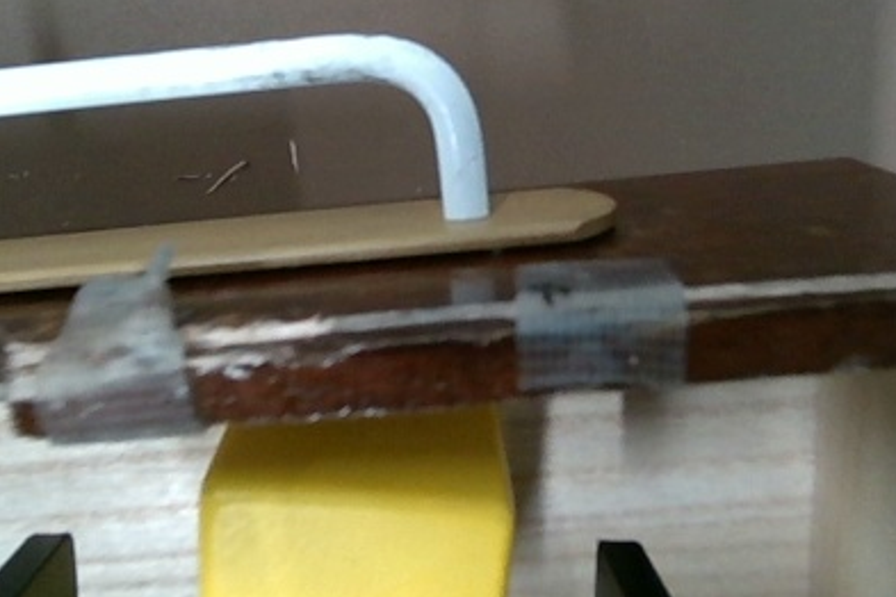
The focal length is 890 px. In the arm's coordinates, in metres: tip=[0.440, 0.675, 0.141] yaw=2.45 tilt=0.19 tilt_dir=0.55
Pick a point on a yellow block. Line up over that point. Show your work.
Yellow block: pixel (354, 534)
Where the gripper would land: (344, 561)
Gap right in the image ≈ 0.004 m
Gap up in the image ≈ 0.017 m
Image right, in the arm's axes = (cos(yaw), sin(yaw)) = (cos(2.45), sin(2.45)) = (-0.770, 0.638)
Image up, in the arm's axes = (-sin(yaw), cos(yaw)) = (-0.638, -0.770)
Move = gap right × image right + gap up × image up = 0.004 × (-0.770, 0.638) + 0.017 × (-0.638, -0.770) = (-0.014, -0.011) m
Target = tip + move = (0.440, 0.675) + (-0.014, -0.011) = (0.426, 0.664) m
Distance to move = √((-0.014)² + (-0.011)²) = 0.018 m
Already lined up (within 0.02 m)? 0.018 < 0.02, so yes
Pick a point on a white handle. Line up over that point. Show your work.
White handle: pixel (322, 60)
Where the gripper would land: (344, 561)
Gap right in the image ≈ 0.000 m
Gap up in the image ≈ 0.092 m
Image right, in the arm's axes = (cos(yaw), sin(yaw)) = (cos(2.45), sin(2.45)) = (-0.770, 0.638)
Image up, in the arm's axes = (-sin(yaw), cos(yaw)) = (-0.638, -0.770)
Move = gap right × image right + gap up × image up = 0.000 × (-0.770, 0.638) + 0.092 × (-0.638, -0.770) = (-0.059, -0.071) m
Target = tip + move = (0.440, 0.675) + (-0.059, -0.071) = (0.381, 0.604) m
Distance to move = √((-0.059)² + (-0.071)²) = 0.092 m
Already lined up (within 0.02 m)? 0.092 ≥ 0.02, so no
